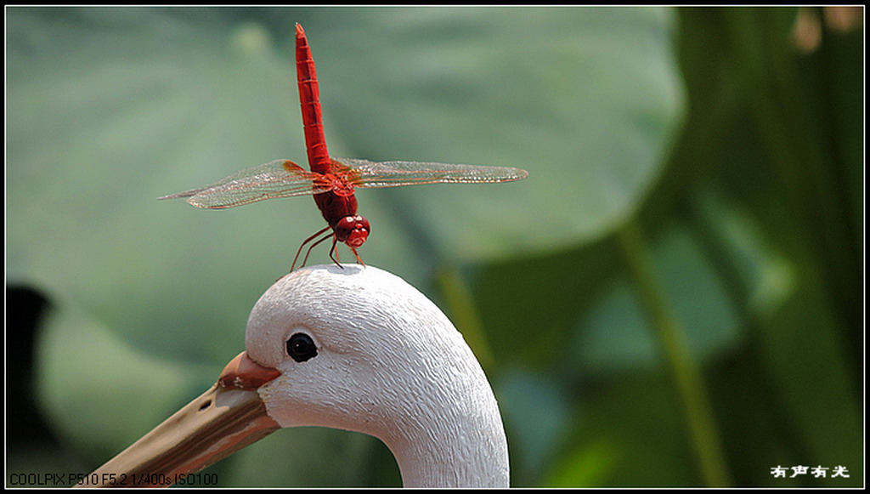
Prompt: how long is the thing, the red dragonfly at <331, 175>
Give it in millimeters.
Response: Best guess, 68mm.

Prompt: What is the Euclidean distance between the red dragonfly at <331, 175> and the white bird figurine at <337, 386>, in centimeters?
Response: ~4.0cm

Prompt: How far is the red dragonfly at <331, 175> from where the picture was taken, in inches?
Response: 8.7in from the camera.

